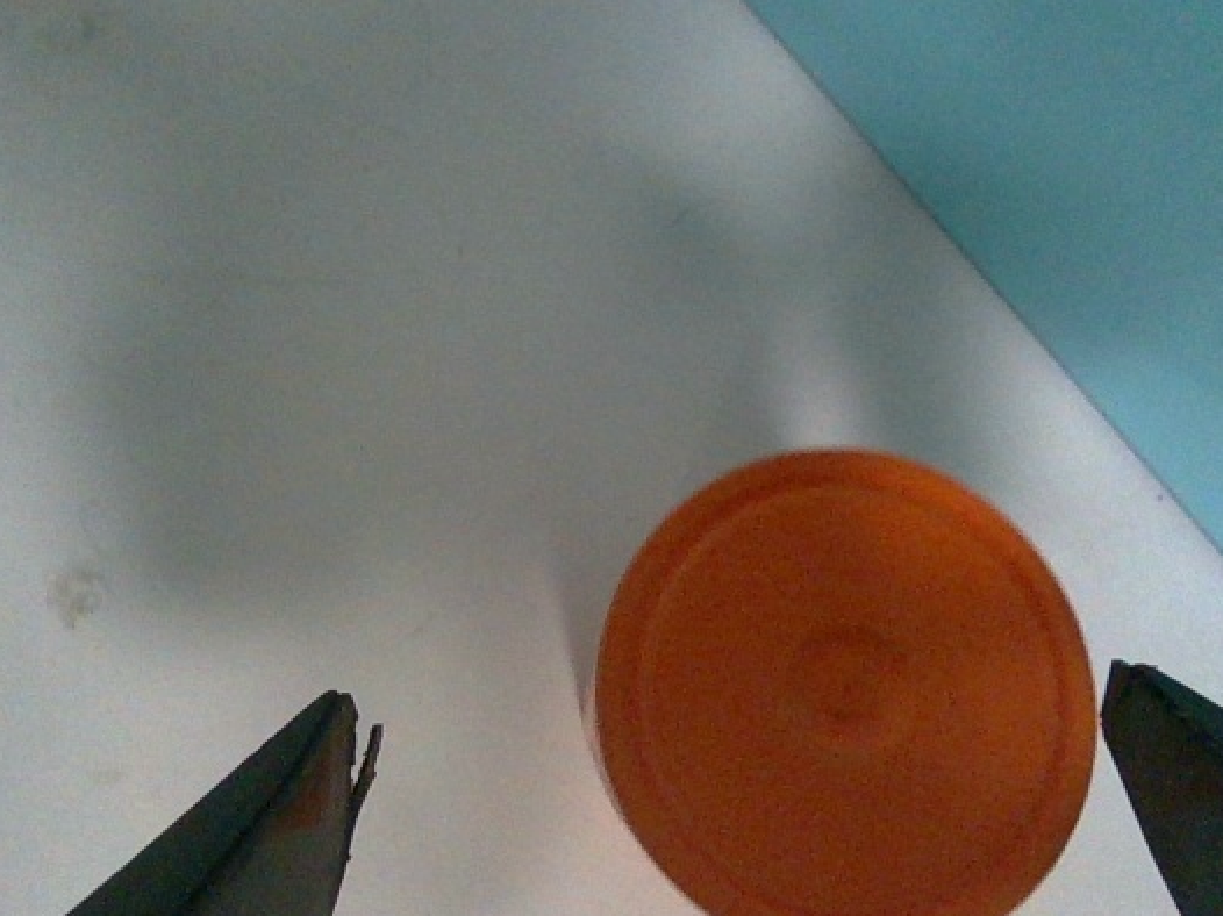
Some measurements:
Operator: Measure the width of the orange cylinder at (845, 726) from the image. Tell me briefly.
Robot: The orange cylinder at (845, 726): about 4.6 centimetres.
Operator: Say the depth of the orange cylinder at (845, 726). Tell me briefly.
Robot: 8.4 centimetres or so.
